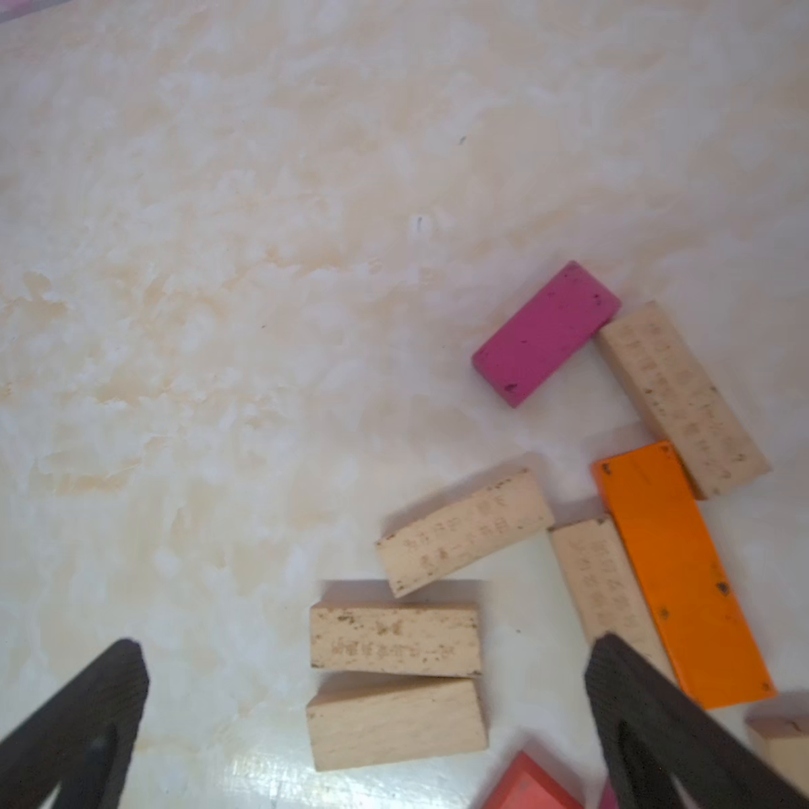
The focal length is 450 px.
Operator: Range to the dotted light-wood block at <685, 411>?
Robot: Close to 18.3cm.
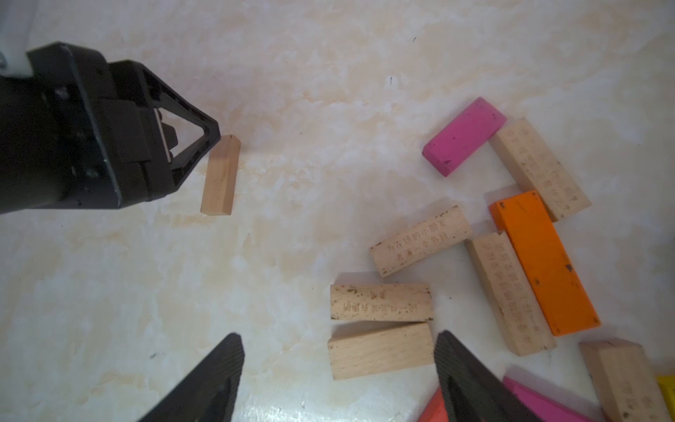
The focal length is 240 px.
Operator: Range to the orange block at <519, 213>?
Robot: Close to 17.3cm.
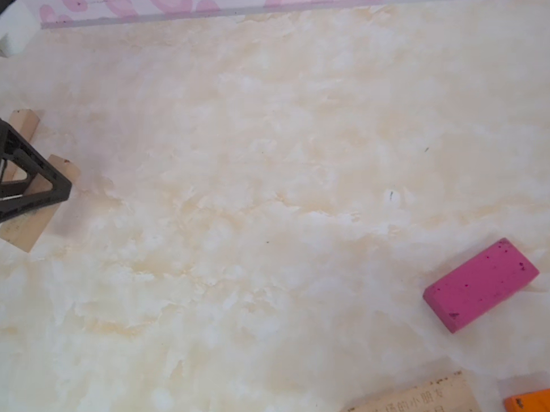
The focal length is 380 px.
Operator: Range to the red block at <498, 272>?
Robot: Close to 23.6cm.
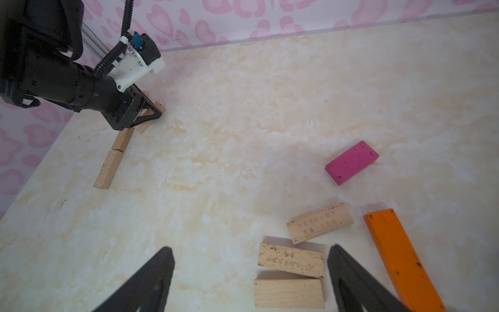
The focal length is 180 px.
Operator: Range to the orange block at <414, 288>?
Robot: Close to 16.9cm.
